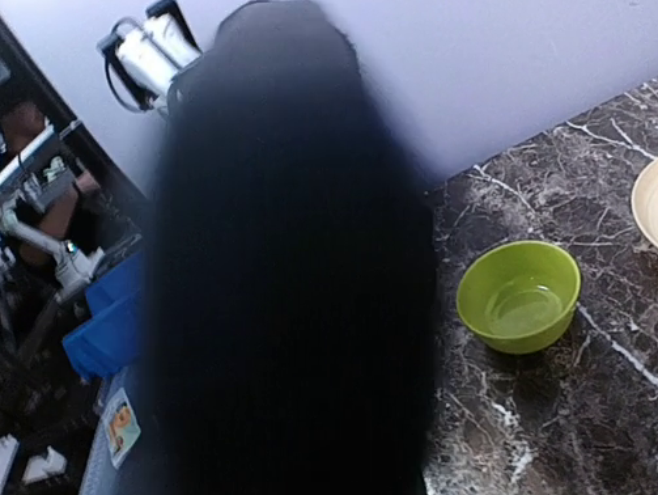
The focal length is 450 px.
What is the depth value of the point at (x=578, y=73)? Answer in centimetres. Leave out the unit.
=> 60.8
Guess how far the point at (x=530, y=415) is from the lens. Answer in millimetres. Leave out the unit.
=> 317
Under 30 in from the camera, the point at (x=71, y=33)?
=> Yes
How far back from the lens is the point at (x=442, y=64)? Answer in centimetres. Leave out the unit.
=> 59.7
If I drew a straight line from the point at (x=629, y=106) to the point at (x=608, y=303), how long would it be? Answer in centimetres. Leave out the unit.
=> 37.1
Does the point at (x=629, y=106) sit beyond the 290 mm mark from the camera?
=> Yes
